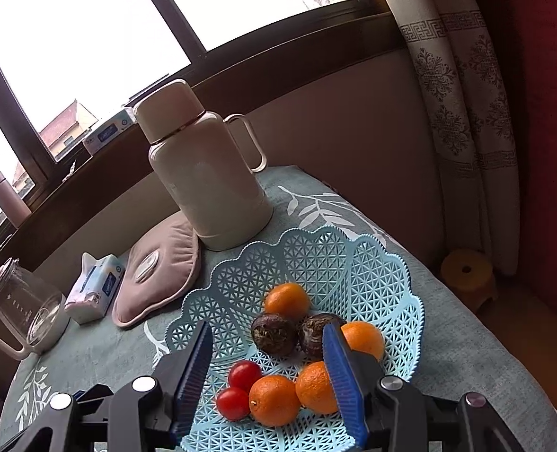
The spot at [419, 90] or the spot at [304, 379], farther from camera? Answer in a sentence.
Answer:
That's the spot at [419, 90].
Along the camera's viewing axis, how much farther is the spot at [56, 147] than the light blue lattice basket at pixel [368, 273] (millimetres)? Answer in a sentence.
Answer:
Depth difference is 397 millimeters.
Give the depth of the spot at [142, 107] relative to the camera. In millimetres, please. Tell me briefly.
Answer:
About 333 millimeters from the camera.
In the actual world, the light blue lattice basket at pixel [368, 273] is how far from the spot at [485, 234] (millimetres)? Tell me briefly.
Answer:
Close to 826 millimeters.
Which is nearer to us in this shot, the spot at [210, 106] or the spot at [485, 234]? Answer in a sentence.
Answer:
The nearer one is the spot at [210, 106].
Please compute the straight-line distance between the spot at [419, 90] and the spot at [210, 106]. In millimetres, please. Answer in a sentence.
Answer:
I get 591 millimeters.
